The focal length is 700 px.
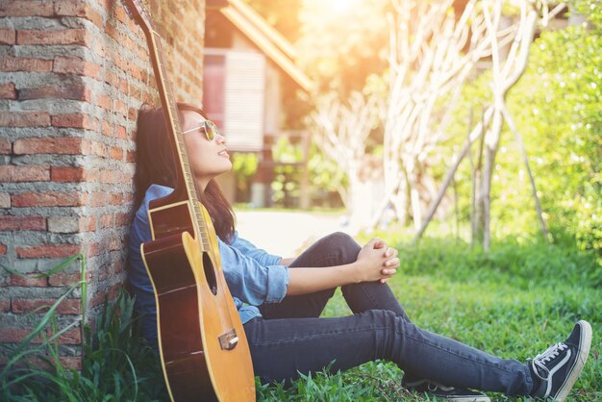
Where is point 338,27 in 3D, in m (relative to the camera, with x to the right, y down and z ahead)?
(0.97, -4.42, 17.91)

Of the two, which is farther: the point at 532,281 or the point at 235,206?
the point at 235,206

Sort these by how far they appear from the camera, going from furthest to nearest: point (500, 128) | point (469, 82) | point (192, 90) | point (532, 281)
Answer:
point (469, 82) → point (500, 128) → point (532, 281) → point (192, 90)

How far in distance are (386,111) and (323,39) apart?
254cm

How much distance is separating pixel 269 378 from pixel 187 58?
92.7 inches

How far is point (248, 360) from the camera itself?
95.3 inches

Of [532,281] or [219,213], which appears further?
[532,281]

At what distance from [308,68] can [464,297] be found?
14.7 m

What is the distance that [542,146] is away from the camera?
7539mm

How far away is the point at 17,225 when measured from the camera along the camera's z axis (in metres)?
2.41

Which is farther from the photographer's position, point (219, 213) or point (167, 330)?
point (219, 213)

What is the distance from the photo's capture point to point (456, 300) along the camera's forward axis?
513 centimetres

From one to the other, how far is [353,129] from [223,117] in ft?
12.5

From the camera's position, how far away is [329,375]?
2.73 meters

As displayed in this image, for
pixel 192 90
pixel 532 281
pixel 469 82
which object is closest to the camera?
pixel 192 90

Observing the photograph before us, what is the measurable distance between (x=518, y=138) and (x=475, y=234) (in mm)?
1077

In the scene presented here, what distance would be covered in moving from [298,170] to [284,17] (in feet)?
20.5

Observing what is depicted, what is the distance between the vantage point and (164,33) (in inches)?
142

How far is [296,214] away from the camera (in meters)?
15.0

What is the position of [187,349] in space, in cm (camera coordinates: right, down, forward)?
(-34, 45, 212)

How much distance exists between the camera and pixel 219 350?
7.18ft

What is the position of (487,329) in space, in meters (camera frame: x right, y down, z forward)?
(1.11, 0.77, 4.20)

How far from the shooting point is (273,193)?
75.2 feet
